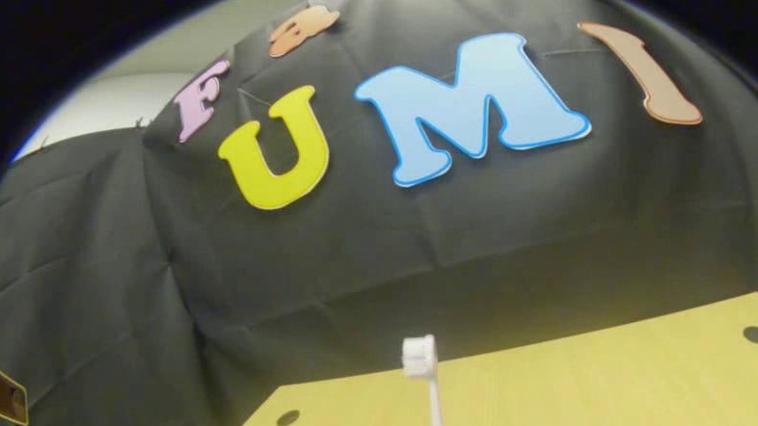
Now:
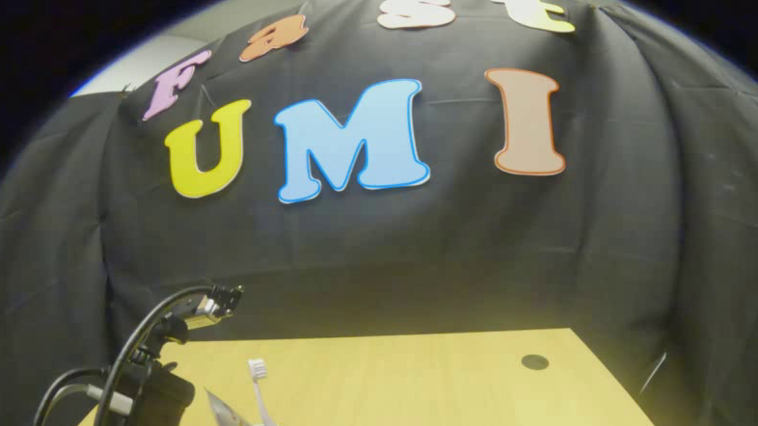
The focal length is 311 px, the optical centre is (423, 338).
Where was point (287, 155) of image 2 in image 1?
[391, 130]
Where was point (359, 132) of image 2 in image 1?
[477, 88]
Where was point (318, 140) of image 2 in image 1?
[427, 105]
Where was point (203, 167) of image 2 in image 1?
[278, 169]
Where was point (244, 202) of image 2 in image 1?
[347, 199]
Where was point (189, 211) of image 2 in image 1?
[276, 225]
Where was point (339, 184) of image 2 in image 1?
[477, 149]
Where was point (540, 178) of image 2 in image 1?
[690, 127]
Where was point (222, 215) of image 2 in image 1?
[320, 220]
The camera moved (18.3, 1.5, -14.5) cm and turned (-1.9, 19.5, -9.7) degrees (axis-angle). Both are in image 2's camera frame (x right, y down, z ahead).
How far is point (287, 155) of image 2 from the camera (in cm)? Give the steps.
In image 1: (391, 130)
Lens distortion: too large to triangulate
Depth by eye ≈ 54.2 cm
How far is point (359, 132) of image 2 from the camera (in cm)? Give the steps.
In image 1: (477, 88)
Lens distortion: too large to triangulate
Depth by eye ≈ 49.6 cm
